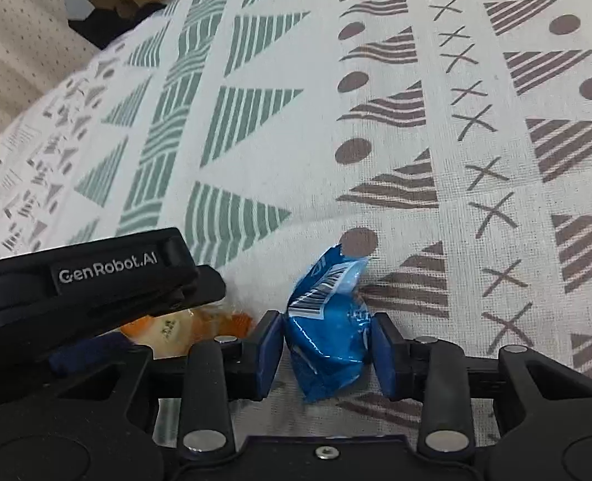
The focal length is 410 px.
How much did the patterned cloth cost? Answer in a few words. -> Can't tell from the photo
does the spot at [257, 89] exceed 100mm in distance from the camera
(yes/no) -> Yes.
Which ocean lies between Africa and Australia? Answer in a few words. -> The Indian Ocean
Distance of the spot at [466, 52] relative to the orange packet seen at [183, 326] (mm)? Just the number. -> 190
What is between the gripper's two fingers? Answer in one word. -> Packet
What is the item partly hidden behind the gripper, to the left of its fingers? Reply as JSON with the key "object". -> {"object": "orange and pale yellow wrapped item"}
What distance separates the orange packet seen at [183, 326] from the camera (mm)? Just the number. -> 175
